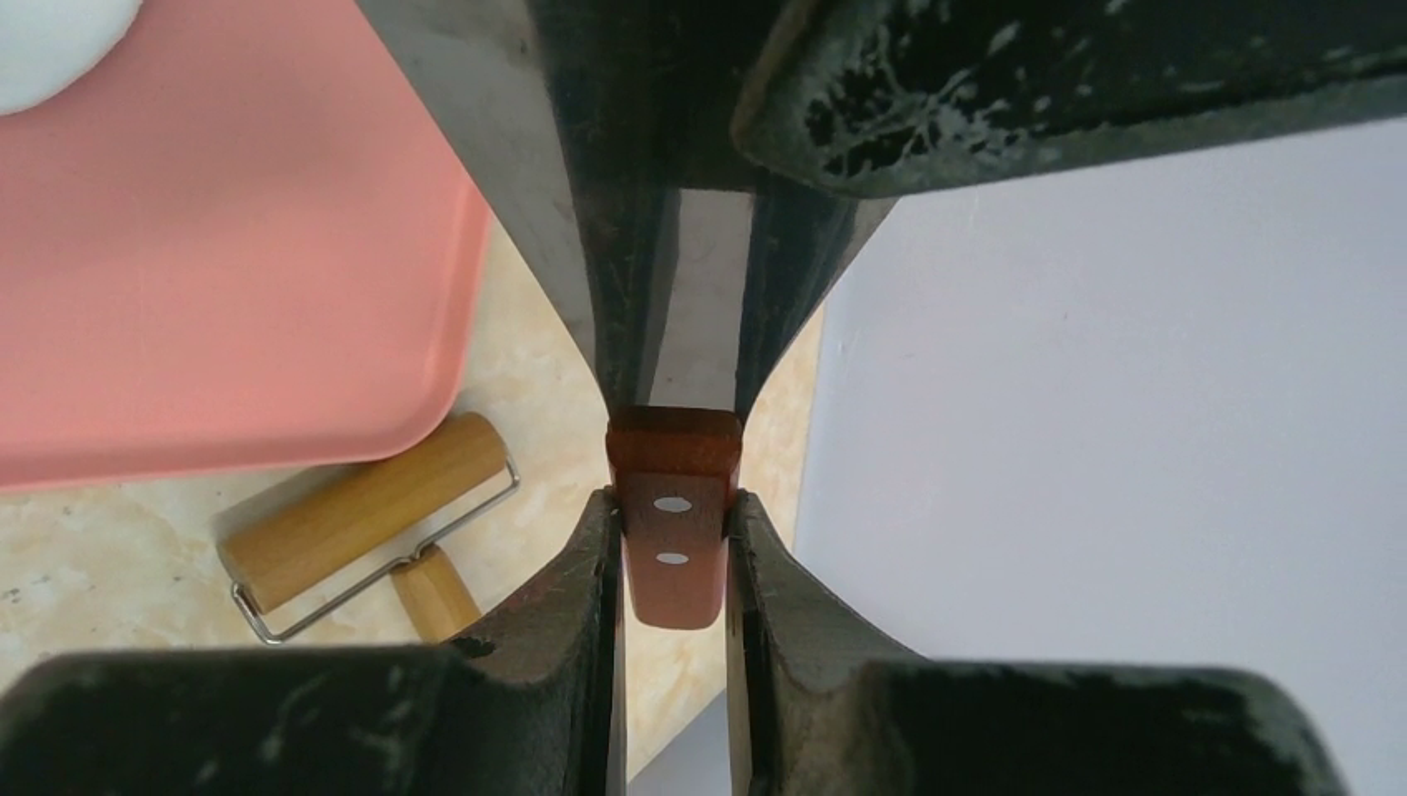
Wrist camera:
Q1. Between the wooden rolling pin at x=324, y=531 and the dough, which would min() with key set to pixel x return, the dough or the wooden rolling pin?
A1. The dough

Q2. In a camera frame with z pointing forward, is the z-offset from the wooden rolling pin to the dough negative or positive?
A2. Negative

Q3. If a photographer sorted just the dough and the wooden rolling pin into near and far layers, would the dough go in the foreground or the background?
A3. The foreground

Q4. If the dough were knocked directly away from the wooden rolling pin, would it slide toward the left or right edge of the picture?
A4. Left

Q5. Calling sorted(objects, key=lambda o: o.y) on pixel coordinates with y pointing down, which is first, the wooden rolling pin or the dough?
A5. The dough

